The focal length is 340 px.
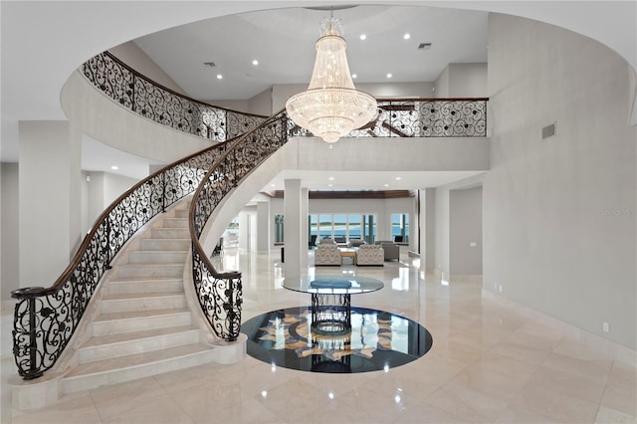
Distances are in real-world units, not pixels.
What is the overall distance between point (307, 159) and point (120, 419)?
630 centimetres

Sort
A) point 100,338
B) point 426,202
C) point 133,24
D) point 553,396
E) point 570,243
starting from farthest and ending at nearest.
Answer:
point 426,202
point 570,243
point 100,338
point 553,396
point 133,24

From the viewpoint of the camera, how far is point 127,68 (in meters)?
6.75

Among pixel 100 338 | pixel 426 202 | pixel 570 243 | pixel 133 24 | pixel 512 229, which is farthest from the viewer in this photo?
pixel 426 202

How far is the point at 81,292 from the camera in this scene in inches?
172

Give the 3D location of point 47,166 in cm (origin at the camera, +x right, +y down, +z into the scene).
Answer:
(-366, -61, 457)

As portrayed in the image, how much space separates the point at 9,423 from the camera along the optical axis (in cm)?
306

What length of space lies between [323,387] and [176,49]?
9931 millimetres

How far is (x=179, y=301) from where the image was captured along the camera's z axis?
5027 mm

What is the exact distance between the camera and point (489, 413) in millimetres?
3240

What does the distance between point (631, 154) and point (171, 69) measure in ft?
38.8

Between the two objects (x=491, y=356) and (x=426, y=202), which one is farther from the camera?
(x=426, y=202)

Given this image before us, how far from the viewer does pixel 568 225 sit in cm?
545

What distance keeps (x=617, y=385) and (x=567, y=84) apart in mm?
4463

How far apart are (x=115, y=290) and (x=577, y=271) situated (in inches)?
278

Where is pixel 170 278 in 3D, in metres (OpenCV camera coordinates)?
(-2.34, 1.05, 5.38)

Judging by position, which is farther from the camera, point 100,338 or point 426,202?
point 426,202

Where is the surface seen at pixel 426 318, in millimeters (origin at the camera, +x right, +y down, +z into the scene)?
(2039, 2020, 6402)

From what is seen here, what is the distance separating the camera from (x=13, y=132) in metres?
5.02

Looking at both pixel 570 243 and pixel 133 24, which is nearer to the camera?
pixel 133 24

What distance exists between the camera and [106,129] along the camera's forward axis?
5.89m

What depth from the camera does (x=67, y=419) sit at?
3127 millimetres

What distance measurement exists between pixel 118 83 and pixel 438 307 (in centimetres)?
827
